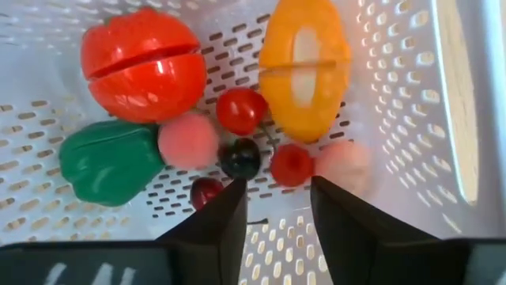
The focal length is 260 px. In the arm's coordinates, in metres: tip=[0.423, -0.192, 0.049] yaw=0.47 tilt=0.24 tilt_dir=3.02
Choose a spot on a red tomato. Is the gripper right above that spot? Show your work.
Red tomato: at (142, 64)
Going straight down, the gripper lands at: (288, 169)
Error right in the image ≈ -0.060 m
Error up in the image ≈ 0.051 m
Image right, in the arm's axes = (cos(yaw), sin(yaw)) = (cos(0.47), sin(0.47)) = (0.892, 0.453)
Image up, in the arm's axes = (-sin(yaw), cos(yaw)) = (-0.453, 0.892)
Move = error right × image right + error up × image up = -0.060 × (0.892, 0.453) + 0.051 × (-0.453, 0.892) = (-0.077, 0.018) m
New position = tip + move = (0.423, -0.192) + (-0.077, 0.018) = (0.346, -0.174) m
Length of the move = √((-0.077)² + 0.018²) = 0.079 m
Lined up (within 0.02 m)? 0.079 ≥ 0.02, so no
